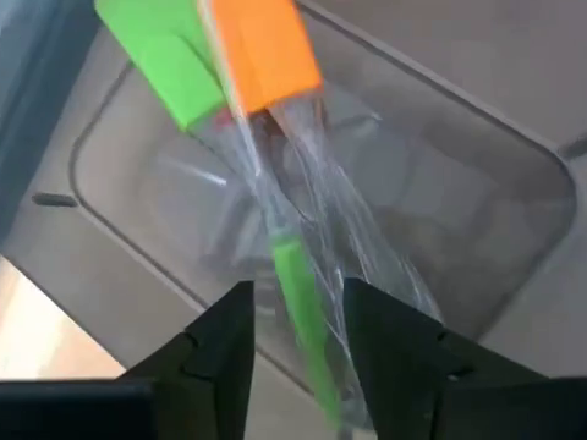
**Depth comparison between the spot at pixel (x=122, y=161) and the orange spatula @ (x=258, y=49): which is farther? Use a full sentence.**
In terms of distance to the camera, between the spot at pixel (x=122, y=161) and the orange spatula @ (x=258, y=49) the larger belongs to the spot at pixel (x=122, y=161).

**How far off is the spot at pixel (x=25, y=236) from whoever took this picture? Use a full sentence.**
In camera coordinates, the spot at pixel (x=25, y=236) has a depth of 203 millimeters.

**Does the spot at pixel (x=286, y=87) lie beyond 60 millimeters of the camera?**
Yes

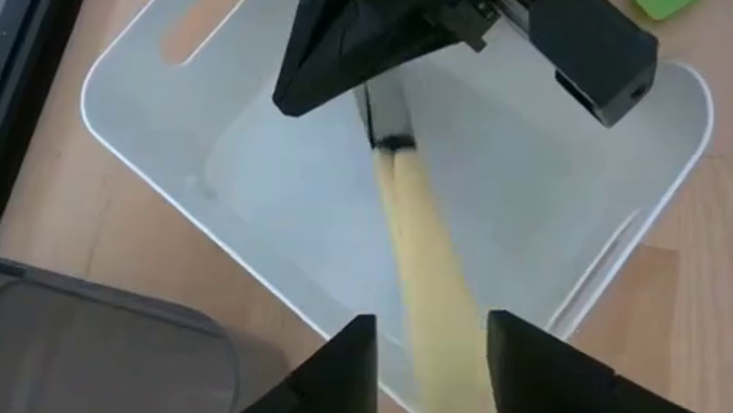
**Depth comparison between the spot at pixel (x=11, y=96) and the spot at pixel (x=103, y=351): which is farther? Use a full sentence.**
In terms of distance to the camera, between the spot at pixel (x=11, y=96) and the spot at pixel (x=103, y=351) the larger belongs to the spot at pixel (x=11, y=96).

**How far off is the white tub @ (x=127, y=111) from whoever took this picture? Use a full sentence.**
In camera coordinates, the white tub @ (x=127, y=111) has a depth of 215 millimeters.

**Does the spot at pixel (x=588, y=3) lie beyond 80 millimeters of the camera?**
Yes

